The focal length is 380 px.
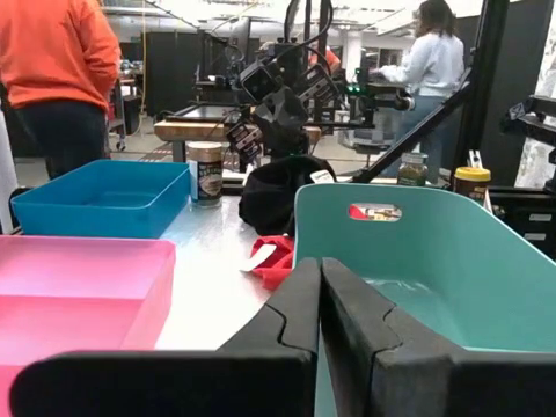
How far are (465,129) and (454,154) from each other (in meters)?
0.067

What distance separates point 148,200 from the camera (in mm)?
720

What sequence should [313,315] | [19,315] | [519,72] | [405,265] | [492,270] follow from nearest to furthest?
[313,315], [492,270], [19,315], [405,265], [519,72]

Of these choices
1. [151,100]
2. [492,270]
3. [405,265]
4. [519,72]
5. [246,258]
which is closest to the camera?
[492,270]

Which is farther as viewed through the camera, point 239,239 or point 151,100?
point 151,100

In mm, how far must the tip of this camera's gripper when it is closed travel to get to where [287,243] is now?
385

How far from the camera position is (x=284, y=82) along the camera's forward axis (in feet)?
1.995

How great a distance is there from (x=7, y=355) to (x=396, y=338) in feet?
1.261

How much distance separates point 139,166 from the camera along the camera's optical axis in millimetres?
744

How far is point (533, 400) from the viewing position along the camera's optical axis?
35mm

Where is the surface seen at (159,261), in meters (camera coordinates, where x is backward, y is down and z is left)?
(-0.388, 0.054, 0.122)

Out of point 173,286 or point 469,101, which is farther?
point 469,101

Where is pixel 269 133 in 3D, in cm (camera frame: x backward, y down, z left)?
(-58.1, -11.5, 1.3)

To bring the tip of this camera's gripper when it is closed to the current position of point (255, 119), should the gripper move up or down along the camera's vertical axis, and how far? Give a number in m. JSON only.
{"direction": "up", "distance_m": 0.154}

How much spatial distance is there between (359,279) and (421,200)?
14.36 inches

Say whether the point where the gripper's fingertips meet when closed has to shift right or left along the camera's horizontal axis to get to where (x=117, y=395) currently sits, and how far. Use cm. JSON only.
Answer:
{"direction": "left", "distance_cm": 2.8}

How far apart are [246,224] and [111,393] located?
587 mm

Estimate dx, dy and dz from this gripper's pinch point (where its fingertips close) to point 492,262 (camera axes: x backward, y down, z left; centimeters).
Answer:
(-21.2, 2.7, -17.5)

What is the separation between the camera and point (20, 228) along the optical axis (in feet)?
1.710

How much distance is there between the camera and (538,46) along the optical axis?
2.897m

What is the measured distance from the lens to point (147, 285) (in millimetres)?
398

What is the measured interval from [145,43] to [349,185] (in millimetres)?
3908

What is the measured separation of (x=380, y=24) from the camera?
4114mm

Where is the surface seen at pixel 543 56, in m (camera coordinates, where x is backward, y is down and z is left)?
(-2.886, -1.203, -2.099)

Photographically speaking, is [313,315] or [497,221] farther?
[497,221]

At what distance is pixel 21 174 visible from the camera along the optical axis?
3709mm

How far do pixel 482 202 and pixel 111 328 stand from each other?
0.549m
